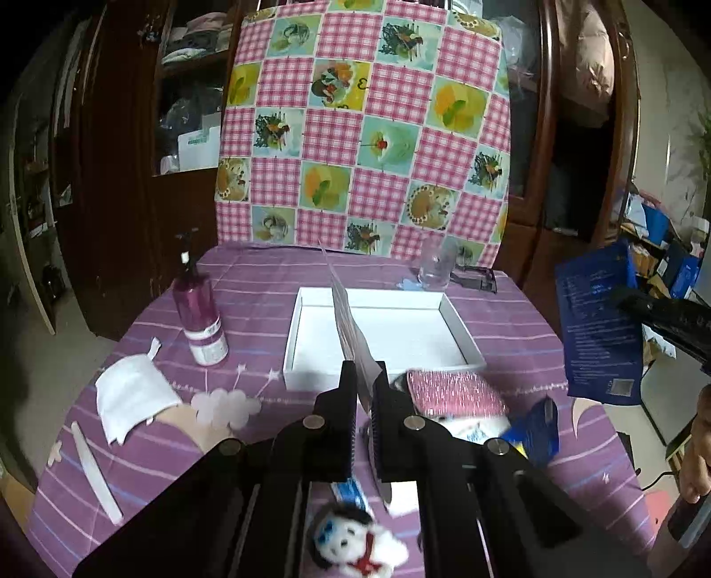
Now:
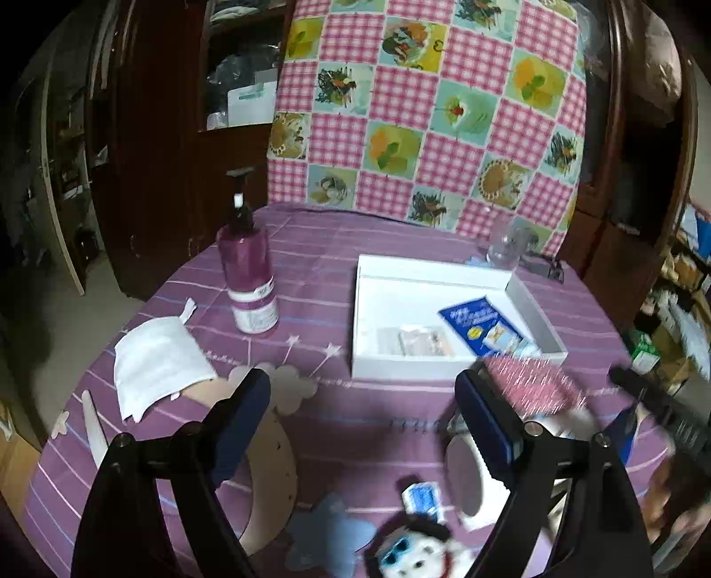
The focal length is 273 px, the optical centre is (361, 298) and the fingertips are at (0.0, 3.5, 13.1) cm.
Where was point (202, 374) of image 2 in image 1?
[170, 401]
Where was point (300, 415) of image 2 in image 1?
[248, 428]
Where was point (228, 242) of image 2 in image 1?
[179, 291]
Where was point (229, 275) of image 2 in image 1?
[183, 318]
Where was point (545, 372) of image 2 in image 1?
[461, 380]
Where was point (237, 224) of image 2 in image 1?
[186, 276]
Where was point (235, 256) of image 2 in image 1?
[187, 303]
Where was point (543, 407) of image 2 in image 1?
[455, 410]
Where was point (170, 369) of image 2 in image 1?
[144, 399]
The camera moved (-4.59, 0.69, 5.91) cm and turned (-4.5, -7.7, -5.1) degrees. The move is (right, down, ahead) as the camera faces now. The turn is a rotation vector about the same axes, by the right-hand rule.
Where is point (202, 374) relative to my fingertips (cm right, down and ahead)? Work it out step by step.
In image 1: (170, 401)
Lens distortion: too large to triangulate
Depth ≈ 24.8 cm
Right of the camera ≈ -17.0 cm
Down from the camera ≈ 8.1 cm
From the fingertips = (right, down, depth) - fingertips = (-17.0, 8.1, 24.8) - (0.0, 3.5, 13.1) = (-17.0, 4.6, 11.7) cm
Between the fingers? no
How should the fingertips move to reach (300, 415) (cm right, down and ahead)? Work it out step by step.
In image 1: (248, 428)
Lens distortion: too large to triangulate
Depth ≈ 23.9 cm
Right of the camera ≈ -5.8 cm
Down from the camera ≈ 11.2 cm
From the fingertips = (right, down, depth) - fingertips = (-5.8, 11.2, 23.9) - (0.0, 3.5, 13.1) = (-5.8, 7.7, 10.8) cm
Between the fingers? no
